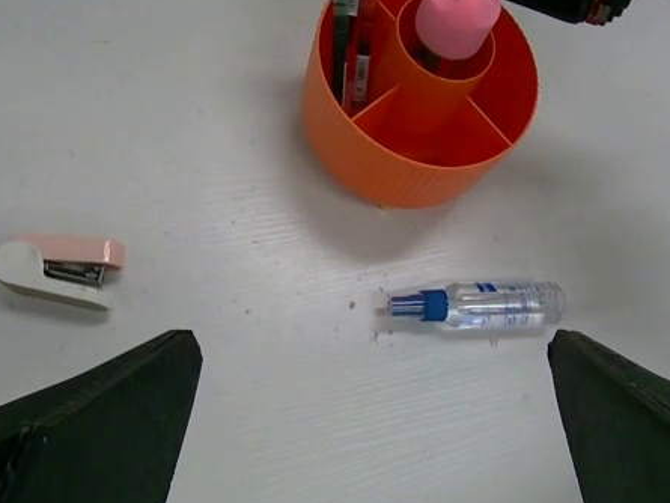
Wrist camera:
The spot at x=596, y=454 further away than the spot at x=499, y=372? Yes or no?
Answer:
no
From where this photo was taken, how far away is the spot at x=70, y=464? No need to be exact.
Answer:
96 millimetres
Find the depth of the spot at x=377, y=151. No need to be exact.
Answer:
342 millimetres
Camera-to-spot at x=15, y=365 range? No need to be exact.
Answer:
356 millimetres
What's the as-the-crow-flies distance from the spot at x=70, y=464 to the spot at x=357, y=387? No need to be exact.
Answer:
304 millimetres
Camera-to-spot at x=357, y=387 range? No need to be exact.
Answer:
388 millimetres
